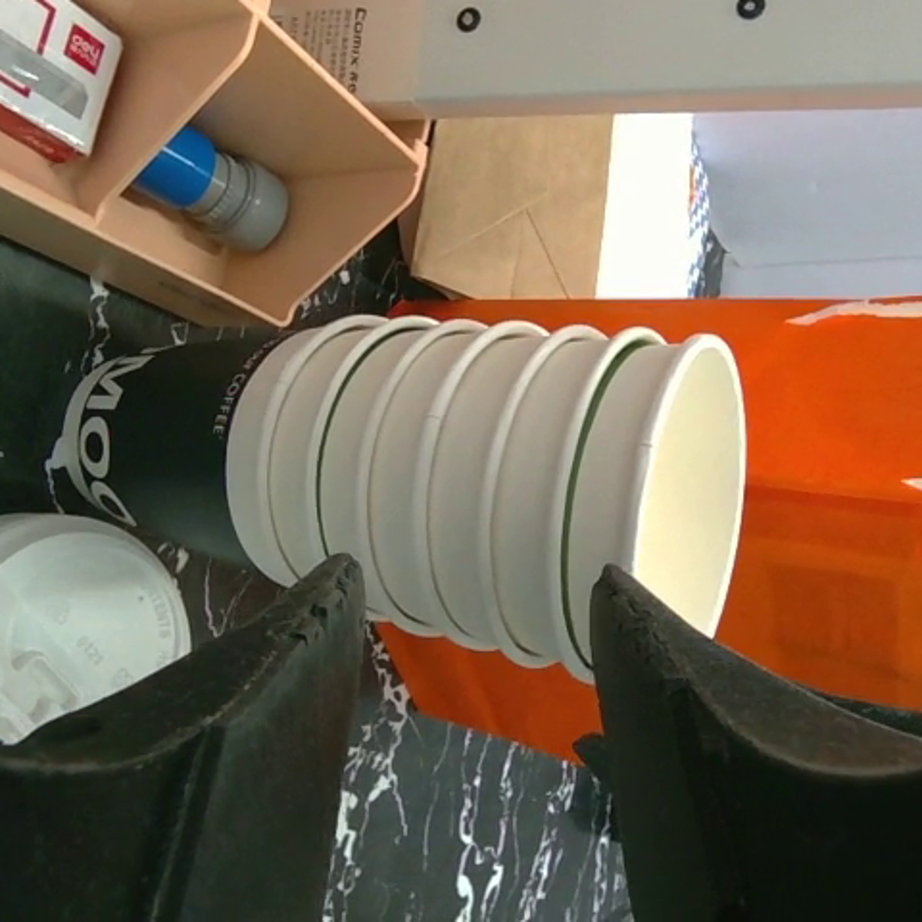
Viewed upside down, would the white lid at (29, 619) look higher in the photo than the white-lidded cup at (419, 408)?
Answer: yes
If the image were rotated by 180 degrees, would the white lid lie to the left or right of the white-lidded cup?
Answer: right
In a selfie-style mirrored version of this photo, is the white lid on the right side?
Answer: yes
Trimming the image upward from its lower edge, which of the white lid or the white-lidded cup is the last to be trimmed off?
Answer: the white-lidded cup
